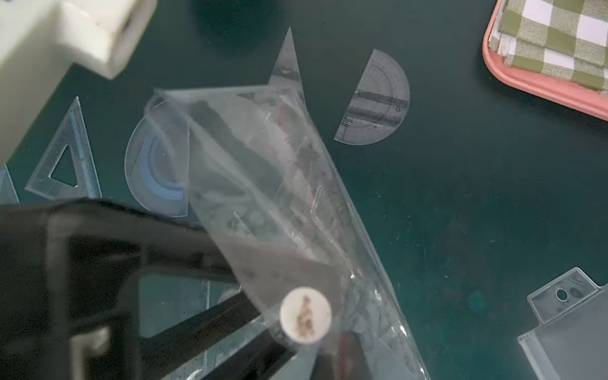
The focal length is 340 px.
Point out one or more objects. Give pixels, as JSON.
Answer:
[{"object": "clear plastic pouch", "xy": [270, 180]}, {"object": "empty clear case", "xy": [605, 363]}]

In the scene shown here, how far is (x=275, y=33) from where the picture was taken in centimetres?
32.3

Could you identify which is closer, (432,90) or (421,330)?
(421,330)

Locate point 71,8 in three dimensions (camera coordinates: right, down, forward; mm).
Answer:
(-53, -39, 80)

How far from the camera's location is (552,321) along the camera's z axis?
0.23 meters

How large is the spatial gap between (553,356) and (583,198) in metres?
0.11

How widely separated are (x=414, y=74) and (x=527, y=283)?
0.18 meters

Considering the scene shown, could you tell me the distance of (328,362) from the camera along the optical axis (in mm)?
84

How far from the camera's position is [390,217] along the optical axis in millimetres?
269

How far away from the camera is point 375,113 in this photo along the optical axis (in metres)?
0.29

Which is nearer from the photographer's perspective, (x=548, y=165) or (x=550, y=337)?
(x=550, y=337)

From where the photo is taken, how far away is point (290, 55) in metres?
0.32

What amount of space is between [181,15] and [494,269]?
357 mm

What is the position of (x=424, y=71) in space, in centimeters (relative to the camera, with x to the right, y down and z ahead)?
(10.9, -9.9, 29.0)

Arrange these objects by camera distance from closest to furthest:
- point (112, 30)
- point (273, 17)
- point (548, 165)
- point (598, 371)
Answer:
point (112, 30) < point (598, 371) < point (548, 165) < point (273, 17)

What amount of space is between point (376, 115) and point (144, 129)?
21.0cm

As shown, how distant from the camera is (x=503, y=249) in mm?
250

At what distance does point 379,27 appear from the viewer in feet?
1.01
